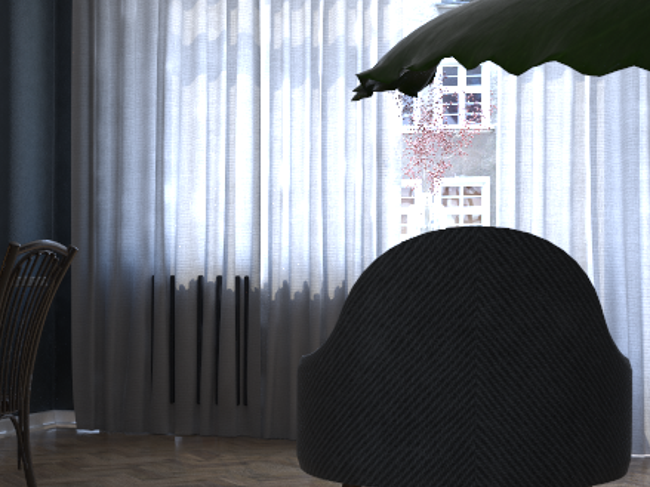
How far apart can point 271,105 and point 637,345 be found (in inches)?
76.4

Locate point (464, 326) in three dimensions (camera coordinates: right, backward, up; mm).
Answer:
(235, -2206, -140)

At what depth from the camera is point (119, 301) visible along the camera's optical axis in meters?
6.24

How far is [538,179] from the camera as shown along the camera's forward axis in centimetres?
564

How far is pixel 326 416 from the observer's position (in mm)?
2358

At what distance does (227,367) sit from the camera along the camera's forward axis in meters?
6.00

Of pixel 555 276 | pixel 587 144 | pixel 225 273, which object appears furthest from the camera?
pixel 225 273

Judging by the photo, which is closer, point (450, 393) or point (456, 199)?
point (450, 393)

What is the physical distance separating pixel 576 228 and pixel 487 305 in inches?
135

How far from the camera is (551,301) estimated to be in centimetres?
222

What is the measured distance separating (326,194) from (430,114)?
0.58 meters

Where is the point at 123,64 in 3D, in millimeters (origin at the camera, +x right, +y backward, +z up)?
(-944, -6269, 840)

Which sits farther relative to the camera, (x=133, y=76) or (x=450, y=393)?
(x=133, y=76)

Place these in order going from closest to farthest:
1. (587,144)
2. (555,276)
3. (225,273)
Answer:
(555,276) → (587,144) → (225,273)

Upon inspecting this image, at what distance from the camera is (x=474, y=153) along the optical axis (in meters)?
6.12

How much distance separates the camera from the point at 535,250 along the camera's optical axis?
2.20 m

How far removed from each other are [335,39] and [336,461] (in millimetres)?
3810

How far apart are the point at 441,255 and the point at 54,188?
4.60m

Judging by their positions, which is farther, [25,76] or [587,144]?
[25,76]

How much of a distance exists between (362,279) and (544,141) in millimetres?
3492

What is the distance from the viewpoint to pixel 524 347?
222 centimetres

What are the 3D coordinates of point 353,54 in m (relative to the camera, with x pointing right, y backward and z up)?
(0.13, -5.85, 0.84)

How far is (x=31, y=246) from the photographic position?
338 centimetres
